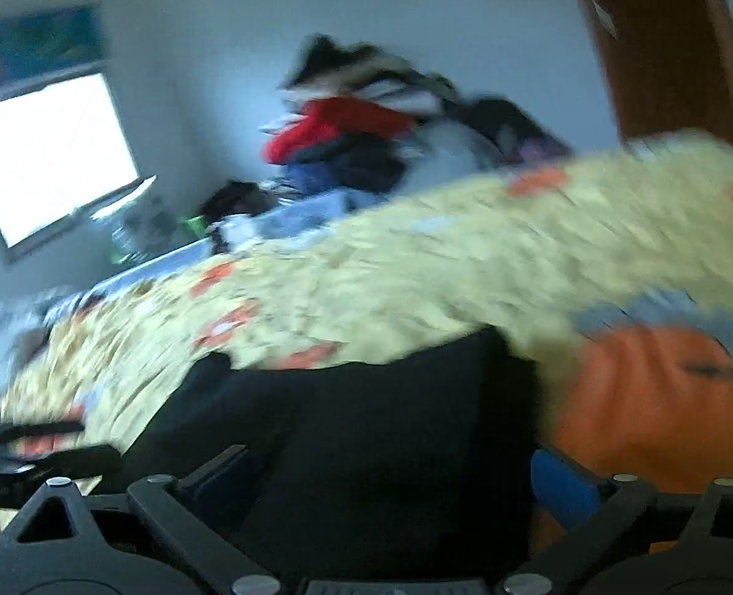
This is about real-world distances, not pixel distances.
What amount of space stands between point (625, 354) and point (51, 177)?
2.881m

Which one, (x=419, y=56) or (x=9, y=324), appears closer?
(x=9, y=324)

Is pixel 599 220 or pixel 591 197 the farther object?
pixel 591 197

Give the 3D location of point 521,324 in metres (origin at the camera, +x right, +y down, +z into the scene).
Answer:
(0.092, 0.015, 0.264)

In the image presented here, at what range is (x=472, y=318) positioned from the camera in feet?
0.986

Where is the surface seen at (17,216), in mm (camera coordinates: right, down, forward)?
(-1910, -494, 1975)

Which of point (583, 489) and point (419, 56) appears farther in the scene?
point (419, 56)

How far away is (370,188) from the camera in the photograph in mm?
1949

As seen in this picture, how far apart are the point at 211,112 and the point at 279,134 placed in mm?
1140

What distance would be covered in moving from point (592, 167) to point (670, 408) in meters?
0.444

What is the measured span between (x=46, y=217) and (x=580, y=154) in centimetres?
293.0

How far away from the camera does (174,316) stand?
66.8 centimetres

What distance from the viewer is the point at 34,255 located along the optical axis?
2034 millimetres

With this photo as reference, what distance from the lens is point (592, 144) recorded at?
6.998 feet

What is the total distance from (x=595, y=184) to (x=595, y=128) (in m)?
2.030

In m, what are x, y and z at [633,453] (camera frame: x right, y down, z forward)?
(0.105, 0.060, 0.152)

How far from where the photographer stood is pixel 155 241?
238.4 centimetres

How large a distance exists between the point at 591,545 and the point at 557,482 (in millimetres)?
49

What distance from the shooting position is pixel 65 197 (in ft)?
7.361

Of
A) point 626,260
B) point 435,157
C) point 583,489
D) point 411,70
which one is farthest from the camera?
point 411,70

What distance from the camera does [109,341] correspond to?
0.696 metres

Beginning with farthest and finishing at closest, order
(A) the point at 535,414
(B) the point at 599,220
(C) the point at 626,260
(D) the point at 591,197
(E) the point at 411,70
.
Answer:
(E) the point at 411,70, (D) the point at 591,197, (B) the point at 599,220, (C) the point at 626,260, (A) the point at 535,414

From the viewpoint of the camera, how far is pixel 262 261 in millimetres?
764
